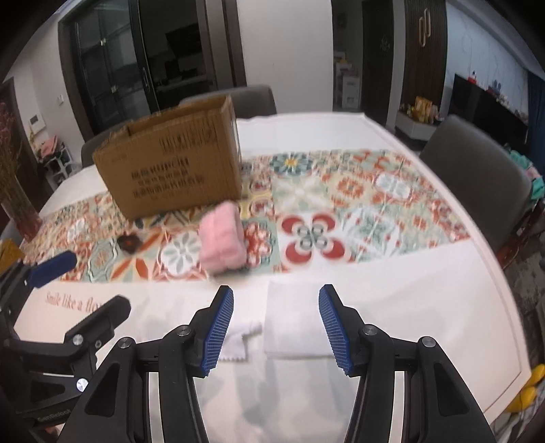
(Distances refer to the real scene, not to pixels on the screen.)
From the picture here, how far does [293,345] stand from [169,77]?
4.134 m

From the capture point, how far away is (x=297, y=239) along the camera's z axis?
0.917 feet

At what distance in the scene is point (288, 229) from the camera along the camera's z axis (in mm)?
293

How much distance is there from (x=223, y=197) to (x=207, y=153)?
0.268 ft

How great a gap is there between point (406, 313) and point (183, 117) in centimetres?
48.3

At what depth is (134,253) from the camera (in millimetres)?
285

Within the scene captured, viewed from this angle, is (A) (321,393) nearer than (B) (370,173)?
Yes

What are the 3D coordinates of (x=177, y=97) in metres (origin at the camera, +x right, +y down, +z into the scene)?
(-1.610, -2.250, 2.638)

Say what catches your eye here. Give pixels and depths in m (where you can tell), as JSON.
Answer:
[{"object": "pink folded towel", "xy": [223, 234], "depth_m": 0.225}, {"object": "open cardboard box", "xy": [170, 163], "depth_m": 0.266}, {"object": "folded white towel", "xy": [292, 320], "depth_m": 0.206}, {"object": "red vase", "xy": [20, 211]}]

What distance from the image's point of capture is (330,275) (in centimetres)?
24.0

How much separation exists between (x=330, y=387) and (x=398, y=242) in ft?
0.688

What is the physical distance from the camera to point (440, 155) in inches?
16.62

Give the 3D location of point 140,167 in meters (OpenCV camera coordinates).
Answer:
(-0.204, -0.102, 0.258)

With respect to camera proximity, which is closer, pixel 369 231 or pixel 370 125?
pixel 369 231

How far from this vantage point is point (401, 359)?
0.061 m

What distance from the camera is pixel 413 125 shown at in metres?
1.655

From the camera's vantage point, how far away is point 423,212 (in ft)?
0.970

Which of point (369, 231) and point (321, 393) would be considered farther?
point (369, 231)
